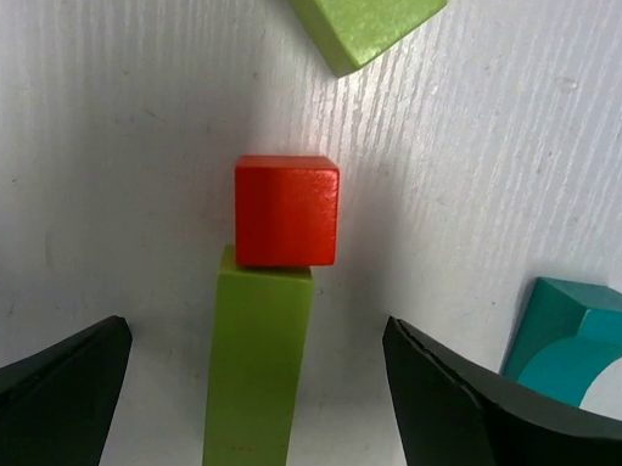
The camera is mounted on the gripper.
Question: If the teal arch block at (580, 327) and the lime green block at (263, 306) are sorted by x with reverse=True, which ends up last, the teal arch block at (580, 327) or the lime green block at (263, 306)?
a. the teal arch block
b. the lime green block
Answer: b. the lime green block

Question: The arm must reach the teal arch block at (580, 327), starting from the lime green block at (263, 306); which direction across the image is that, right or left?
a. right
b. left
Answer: a. right

